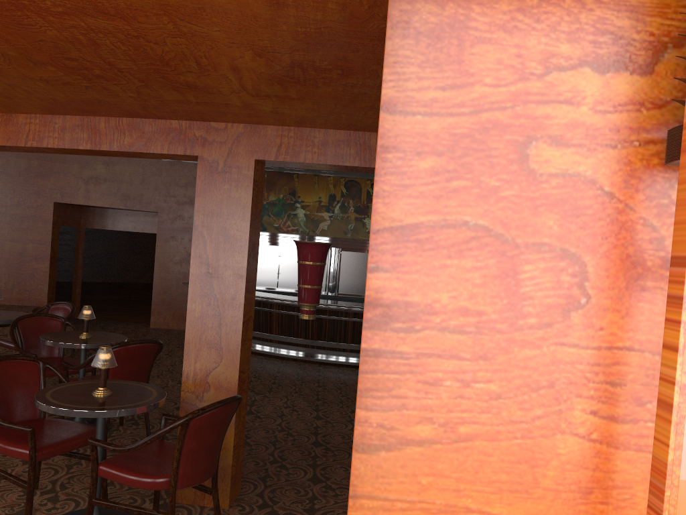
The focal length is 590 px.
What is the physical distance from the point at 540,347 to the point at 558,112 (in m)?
0.37

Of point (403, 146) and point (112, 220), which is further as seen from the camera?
point (112, 220)

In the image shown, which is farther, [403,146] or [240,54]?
[240,54]

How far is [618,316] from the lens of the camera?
3.05 ft

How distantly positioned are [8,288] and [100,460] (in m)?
9.85

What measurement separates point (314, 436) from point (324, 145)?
2631 millimetres

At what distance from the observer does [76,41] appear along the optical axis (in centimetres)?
217

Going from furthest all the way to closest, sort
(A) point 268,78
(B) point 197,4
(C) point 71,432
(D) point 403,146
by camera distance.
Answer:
(C) point 71,432 > (A) point 268,78 > (B) point 197,4 > (D) point 403,146

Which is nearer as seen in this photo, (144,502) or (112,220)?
(144,502)

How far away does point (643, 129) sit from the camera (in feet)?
3.03

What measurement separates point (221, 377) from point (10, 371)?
119cm

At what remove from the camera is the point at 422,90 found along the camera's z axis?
3.05ft

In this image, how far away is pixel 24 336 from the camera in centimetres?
496

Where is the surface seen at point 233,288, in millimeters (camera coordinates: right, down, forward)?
(-638, 129, 3459)

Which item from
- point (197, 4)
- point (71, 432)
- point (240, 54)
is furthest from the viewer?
point (71, 432)

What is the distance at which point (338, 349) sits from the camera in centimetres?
1016

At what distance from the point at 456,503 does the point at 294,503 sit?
9.66 ft

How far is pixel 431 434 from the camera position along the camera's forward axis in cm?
94

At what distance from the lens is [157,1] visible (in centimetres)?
173

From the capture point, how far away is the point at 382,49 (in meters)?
2.00

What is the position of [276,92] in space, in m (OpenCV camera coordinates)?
(-0.30, -0.78, 2.67)

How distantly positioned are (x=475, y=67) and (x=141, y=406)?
100 inches

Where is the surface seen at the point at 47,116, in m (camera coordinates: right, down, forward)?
(-1.81, -0.91, 3.63)
